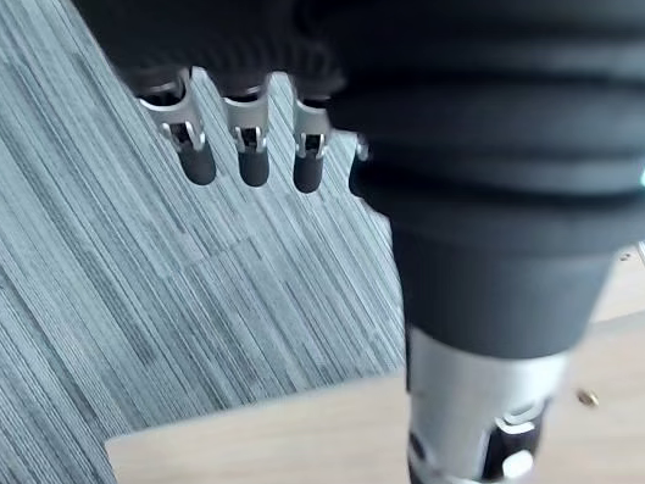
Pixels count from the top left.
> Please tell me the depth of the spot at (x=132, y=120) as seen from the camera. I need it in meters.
The camera is 0.80 meters from the spot at (x=132, y=120).
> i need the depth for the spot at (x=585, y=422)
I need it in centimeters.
Looks like 19 centimeters.
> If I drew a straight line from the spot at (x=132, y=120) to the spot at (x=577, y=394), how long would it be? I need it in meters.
Close to 0.89 meters.
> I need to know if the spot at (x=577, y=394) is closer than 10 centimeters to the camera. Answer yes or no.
no
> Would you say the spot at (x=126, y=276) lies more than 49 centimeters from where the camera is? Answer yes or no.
yes
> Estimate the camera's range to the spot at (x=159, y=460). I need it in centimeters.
The depth is 37 centimeters.
